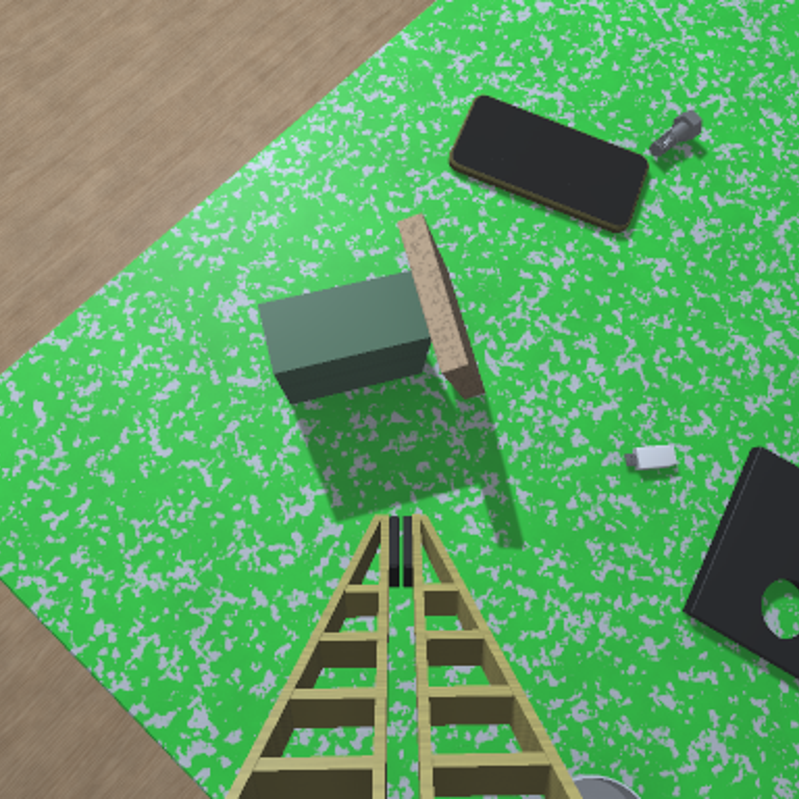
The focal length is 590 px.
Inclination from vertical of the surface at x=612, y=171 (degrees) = 90°
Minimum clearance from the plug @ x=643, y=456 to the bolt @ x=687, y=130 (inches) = 8.7 in
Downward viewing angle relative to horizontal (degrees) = 76°
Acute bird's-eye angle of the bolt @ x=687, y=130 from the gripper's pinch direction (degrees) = 39°
